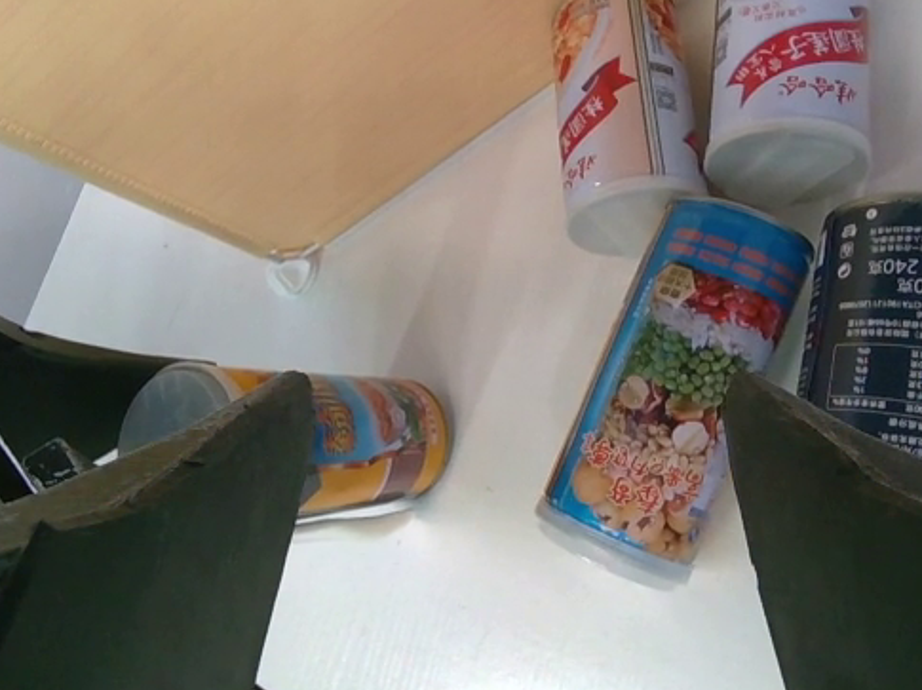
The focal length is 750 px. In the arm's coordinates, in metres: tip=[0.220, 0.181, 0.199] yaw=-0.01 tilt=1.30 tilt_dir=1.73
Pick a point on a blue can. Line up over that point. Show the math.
Blue can: pixel (641, 466)
Spot straight below the gripper: (759, 487)
Error right in the picture ≈ -0.027 m
Error up in the picture ≈ 0.004 m
Picture right, in the arm's axes = (cos(yaw), sin(yaw)) = (cos(-0.01), sin(-0.01)) = (1.000, -0.010)
Picture up, in the arm's axes = (-sin(yaw), cos(yaw)) = (0.010, 1.000)
Move = error right · picture right + error up · picture up = -0.027 · (1.000, -0.010) + 0.004 · (0.010, 1.000) = (-0.027, 0.004) m
Target = tip + move = (0.220, 0.181) + (-0.027, 0.004) = (0.193, 0.185) m
Length of the move = √((-0.027)² + 0.004²) = 0.027 m
Lined up to begin with (within 0.02 m)? 0.027 ≥ 0.02, so no
